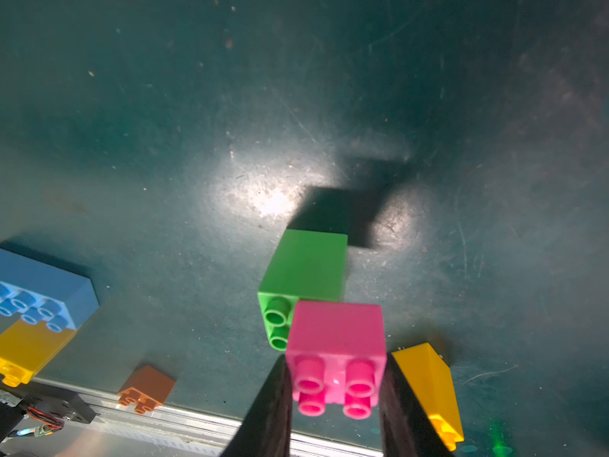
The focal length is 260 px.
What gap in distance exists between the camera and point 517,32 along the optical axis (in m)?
0.072

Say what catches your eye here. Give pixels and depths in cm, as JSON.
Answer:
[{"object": "pink brick", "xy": [336, 341], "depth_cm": 8.3}, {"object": "green brick", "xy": [306, 269], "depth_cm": 11.0}]

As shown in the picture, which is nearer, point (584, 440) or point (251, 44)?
point (251, 44)

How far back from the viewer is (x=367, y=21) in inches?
3.18

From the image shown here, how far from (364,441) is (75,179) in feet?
1.027

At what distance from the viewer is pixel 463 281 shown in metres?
0.126

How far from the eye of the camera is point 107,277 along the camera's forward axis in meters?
0.193

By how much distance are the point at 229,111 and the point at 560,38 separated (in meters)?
0.116

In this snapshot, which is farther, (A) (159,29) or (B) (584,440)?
(B) (584,440)

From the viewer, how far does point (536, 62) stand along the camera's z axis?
0.075m

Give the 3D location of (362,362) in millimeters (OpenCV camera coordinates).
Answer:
(19, 40, 81)

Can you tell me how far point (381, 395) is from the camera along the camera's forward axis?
8.2cm

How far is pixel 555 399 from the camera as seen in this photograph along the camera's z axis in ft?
0.528

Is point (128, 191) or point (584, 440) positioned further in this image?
point (584, 440)

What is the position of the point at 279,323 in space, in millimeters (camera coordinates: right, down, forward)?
(-9, 35, 105)

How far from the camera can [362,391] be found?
8.3 centimetres

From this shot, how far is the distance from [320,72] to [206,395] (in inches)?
11.65

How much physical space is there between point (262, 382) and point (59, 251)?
0.175 metres
